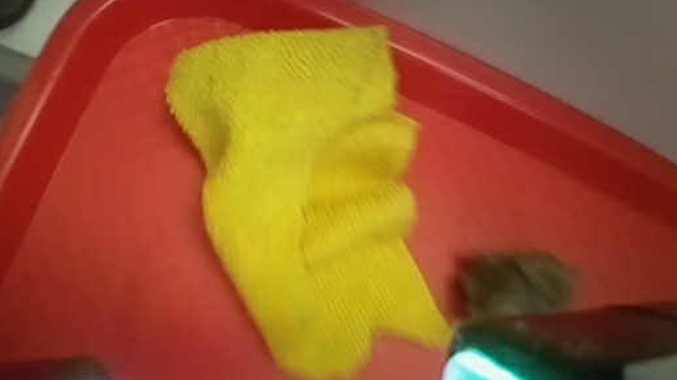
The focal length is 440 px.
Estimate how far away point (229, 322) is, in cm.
14.9
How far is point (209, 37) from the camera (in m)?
0.160
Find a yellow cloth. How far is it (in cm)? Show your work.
Location: (308, 192)
Edge pixels: (266, 32), (366, 359)
Apparent size = sqrt((366 - 266)**2 + (359 - 32)**2) = 342 px
Physical size ~ 11.2 cm
Depth = focal length * physical size / apparent size = 440 * 11.2 / 342 = 14.4 cm
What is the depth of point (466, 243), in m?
0.162
